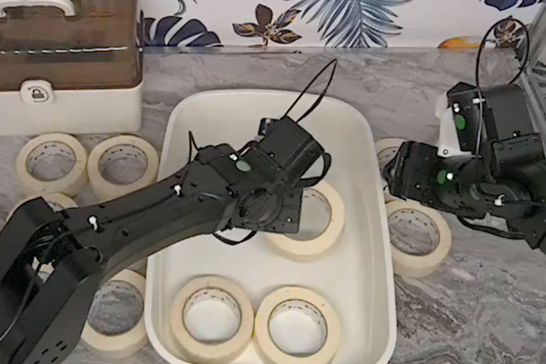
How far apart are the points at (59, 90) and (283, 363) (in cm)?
52.2
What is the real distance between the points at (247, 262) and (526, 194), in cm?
48.2
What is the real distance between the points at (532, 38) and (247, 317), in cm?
79.9
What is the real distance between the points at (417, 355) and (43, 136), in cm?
66.2
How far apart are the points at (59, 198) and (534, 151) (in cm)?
66.8
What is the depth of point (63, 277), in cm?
48.7
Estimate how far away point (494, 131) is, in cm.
59.0
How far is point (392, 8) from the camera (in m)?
1.188
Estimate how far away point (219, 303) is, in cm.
90.3
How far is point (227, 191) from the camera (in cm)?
62.3
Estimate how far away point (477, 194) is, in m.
0.621
